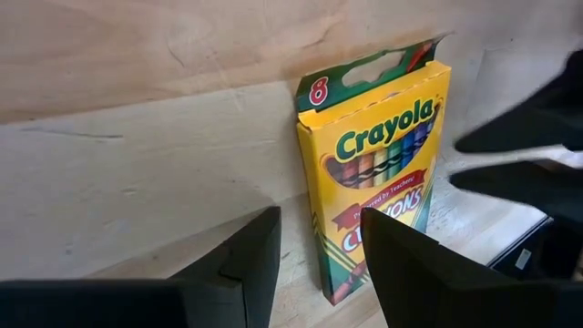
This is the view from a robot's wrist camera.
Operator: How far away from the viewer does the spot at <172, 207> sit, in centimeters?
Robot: 8.3 cm.
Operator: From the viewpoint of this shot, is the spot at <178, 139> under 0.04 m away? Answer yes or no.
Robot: No.
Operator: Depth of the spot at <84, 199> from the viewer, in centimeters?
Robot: 6.9 cm.
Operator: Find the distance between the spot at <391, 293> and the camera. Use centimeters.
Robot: 8.0 cm.
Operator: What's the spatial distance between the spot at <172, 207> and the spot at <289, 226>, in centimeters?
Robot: 4.6 cm.
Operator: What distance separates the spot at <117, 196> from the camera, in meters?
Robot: 0.073 m.
